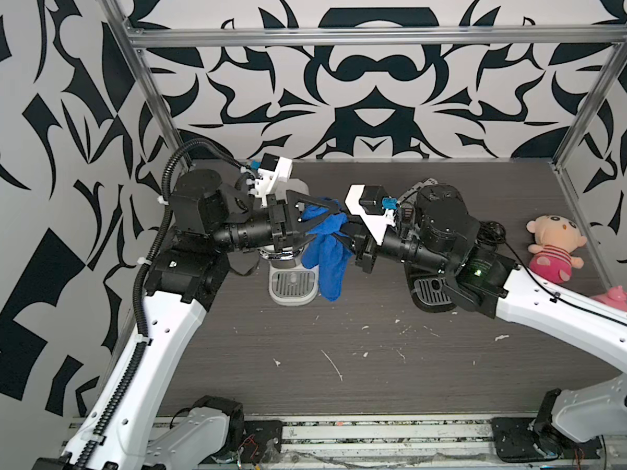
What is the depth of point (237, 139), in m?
1.194
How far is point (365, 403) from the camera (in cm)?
80.0
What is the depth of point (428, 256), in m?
0.530
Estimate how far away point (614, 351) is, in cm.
44.1
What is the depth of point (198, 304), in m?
0.480
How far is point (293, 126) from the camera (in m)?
1.163
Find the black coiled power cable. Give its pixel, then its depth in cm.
(490, 234), 102.5 cm
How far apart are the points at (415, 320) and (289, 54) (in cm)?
71.3
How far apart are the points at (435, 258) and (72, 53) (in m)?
0.794
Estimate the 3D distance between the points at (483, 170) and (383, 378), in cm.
70.7
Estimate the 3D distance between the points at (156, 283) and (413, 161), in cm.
90.5
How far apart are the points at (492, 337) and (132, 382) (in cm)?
71.9
